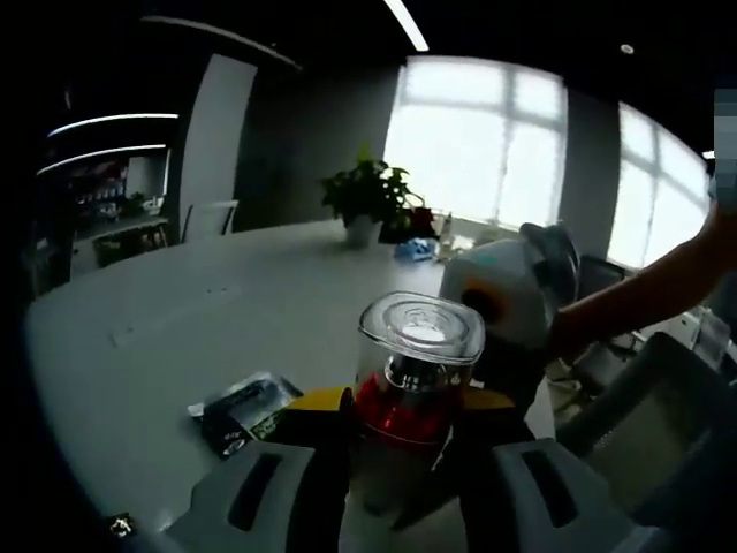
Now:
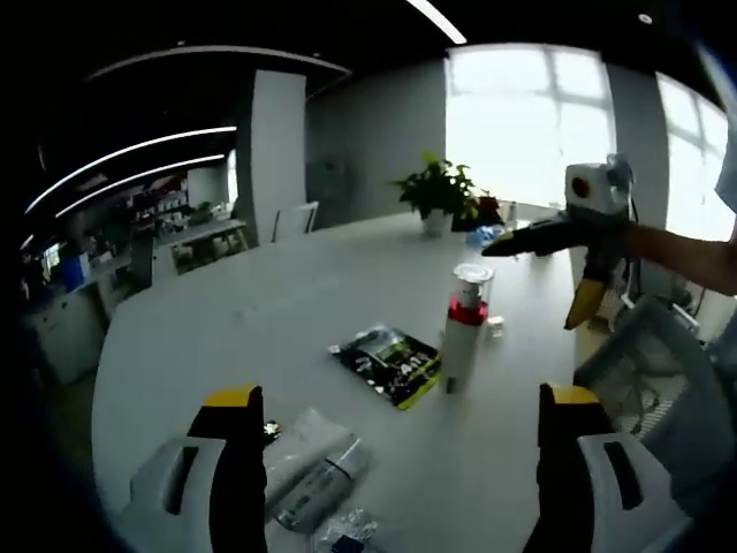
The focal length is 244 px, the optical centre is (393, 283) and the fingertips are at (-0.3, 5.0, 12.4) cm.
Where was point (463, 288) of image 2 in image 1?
[388, 361]
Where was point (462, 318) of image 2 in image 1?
[391, 429]
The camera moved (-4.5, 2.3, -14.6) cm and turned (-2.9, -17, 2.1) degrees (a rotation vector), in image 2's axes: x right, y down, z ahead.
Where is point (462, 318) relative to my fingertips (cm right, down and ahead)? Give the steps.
Same point in image 1: (391, 429)
Lens distortion: too large to triangulate
Depth by eye ≈ 22.3 cm
Right of the camera ≈ 6.5 cm
Down from the camera ≈ 3.3 cm
Offset = (right, down, depth) − fingertips = (6.5, 3.3, 22.3) − (-0.3, 5.0, 12.4) = (6.8, -1.7, 9.9) cm
Between the fingers? no
